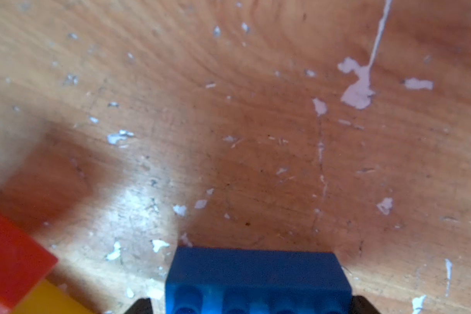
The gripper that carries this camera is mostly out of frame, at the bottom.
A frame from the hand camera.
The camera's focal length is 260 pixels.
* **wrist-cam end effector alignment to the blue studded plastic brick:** Left: 0 mm / up: 7 mm.
